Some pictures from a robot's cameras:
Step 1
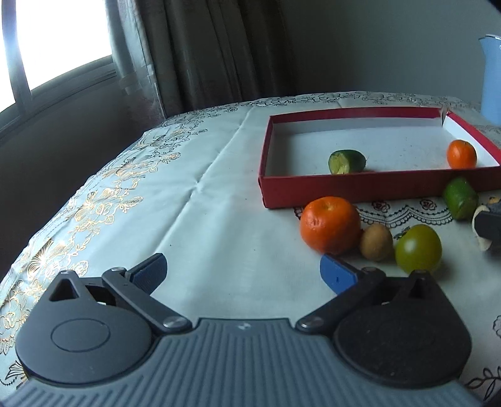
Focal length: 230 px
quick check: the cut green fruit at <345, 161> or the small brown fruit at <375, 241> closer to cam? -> the small brown fruit
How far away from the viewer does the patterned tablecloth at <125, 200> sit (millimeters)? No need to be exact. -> around 291mm
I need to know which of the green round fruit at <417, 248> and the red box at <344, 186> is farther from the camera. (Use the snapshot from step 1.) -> the red box
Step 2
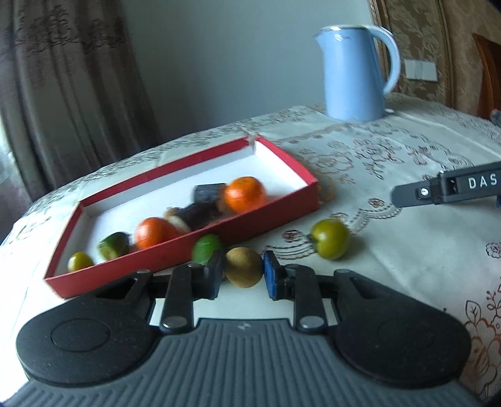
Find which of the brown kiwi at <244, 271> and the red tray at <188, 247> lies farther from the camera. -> the red tray
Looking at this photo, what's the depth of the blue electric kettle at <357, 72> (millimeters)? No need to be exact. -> around 415mm
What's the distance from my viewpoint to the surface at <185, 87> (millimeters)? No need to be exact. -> around 1095mm
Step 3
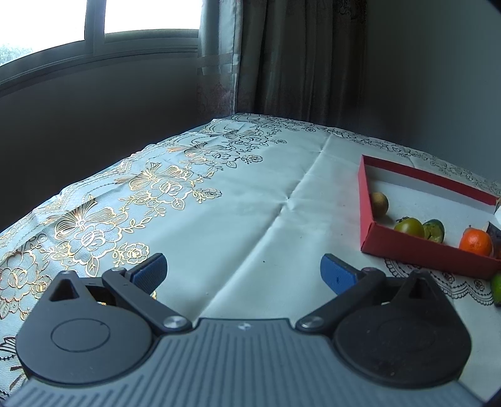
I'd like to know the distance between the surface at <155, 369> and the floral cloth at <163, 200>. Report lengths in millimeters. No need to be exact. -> around 230mm
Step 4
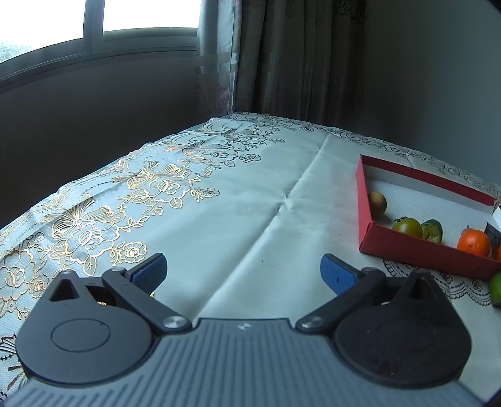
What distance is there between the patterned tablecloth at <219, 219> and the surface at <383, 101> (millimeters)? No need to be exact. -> around 1215mm
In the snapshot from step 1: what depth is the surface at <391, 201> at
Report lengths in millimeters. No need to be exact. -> around 186mm
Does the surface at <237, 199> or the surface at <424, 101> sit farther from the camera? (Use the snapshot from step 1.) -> the surface at <424, 101>
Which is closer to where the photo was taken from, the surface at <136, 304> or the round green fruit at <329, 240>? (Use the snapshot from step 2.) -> the surface at <136, 304>
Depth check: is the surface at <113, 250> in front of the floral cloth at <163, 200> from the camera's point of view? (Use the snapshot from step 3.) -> yes
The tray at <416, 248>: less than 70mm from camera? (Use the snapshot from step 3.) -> no
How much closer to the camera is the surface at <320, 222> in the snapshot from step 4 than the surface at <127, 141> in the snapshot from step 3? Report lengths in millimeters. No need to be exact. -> 463mm
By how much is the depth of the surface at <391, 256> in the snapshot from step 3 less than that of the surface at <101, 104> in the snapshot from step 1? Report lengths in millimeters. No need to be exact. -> 477mm
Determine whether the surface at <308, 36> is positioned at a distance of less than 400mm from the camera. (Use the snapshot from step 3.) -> no
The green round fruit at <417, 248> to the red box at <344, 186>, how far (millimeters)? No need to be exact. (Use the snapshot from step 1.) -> around 86mm
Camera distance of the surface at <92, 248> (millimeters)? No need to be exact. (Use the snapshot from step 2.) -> around 254mm
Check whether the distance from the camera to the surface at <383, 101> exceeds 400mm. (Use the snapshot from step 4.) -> yes
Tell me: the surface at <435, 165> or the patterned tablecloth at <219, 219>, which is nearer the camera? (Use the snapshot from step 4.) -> the patterned tablecloth at <219, 219>
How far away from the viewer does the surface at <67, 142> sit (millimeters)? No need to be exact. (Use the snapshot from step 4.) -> around 567mm
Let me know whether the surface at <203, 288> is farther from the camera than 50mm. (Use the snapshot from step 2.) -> yes
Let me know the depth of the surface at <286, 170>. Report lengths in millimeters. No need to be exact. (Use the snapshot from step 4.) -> around 331mm
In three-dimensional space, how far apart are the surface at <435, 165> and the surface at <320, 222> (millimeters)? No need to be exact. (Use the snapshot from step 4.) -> around 459mm
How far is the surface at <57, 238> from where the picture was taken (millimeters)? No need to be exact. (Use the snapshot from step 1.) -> around 248mm
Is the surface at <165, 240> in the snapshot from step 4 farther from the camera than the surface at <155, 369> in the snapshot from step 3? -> yes
